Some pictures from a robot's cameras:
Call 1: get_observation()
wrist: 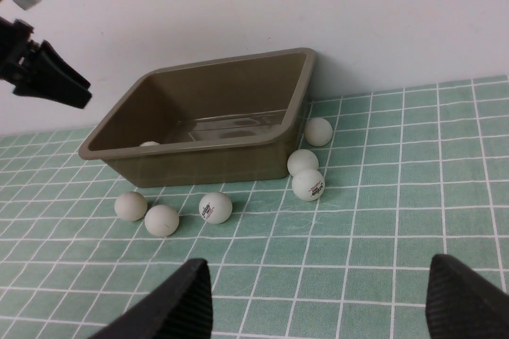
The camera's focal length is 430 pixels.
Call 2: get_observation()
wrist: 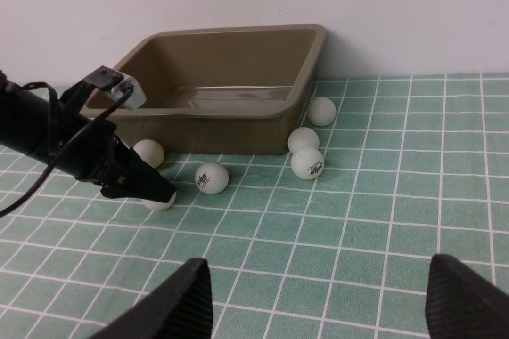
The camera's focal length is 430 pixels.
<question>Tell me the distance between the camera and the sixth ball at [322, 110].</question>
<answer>Its depth is about 57.8 centimeters.</answer>
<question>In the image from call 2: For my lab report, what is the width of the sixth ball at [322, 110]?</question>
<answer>Just about 4.0 centimeters.</answer>
